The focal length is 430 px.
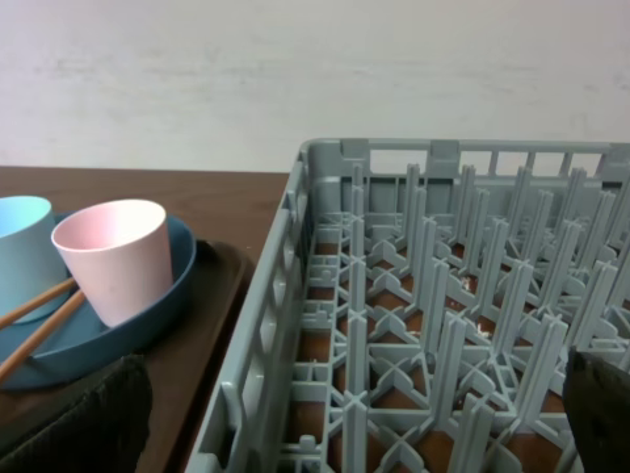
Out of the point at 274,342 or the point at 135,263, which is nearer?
the point at 274,342

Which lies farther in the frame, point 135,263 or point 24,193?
point 24,193

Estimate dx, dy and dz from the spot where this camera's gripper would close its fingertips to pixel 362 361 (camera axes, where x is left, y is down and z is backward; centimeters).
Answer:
(-2.5, 4.9, -18.7)

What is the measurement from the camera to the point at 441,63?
52.2 centimetres

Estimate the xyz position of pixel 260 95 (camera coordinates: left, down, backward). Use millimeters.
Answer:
(71, -188, -573)

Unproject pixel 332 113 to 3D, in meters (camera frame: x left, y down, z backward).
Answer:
(-0.025, -0.165, -0.572)

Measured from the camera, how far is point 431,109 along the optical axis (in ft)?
1.813

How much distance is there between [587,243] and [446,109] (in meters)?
0.259

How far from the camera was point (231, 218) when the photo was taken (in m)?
0.513

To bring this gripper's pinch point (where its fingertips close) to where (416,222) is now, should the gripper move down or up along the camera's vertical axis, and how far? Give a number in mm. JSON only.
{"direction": "up", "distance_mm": 47}

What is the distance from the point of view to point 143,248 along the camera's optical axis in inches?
12.05

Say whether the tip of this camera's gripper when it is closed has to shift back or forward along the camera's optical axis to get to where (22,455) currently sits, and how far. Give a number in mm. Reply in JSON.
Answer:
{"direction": "back", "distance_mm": 31}

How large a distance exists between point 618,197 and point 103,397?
0.471 metres

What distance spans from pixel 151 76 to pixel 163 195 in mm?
160

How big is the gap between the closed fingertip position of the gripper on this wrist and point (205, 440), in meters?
0.091

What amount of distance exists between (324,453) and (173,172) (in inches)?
19.61

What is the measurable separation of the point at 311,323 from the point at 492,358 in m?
0.136

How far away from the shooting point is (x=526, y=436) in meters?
0.249

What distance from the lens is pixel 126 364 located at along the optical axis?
91 millimetres

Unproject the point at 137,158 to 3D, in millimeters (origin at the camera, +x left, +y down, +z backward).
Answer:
(259, -115, -644)

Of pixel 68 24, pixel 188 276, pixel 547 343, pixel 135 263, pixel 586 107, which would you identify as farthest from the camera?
pixel 68 24

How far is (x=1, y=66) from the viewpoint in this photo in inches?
23.68

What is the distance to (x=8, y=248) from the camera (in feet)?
1.037

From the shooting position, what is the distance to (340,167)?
0.450m

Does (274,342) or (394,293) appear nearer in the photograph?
(274,342)

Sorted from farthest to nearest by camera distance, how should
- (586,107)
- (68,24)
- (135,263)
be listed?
(68,24) > (586,107) > (135,263)

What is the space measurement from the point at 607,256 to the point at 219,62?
500 mm
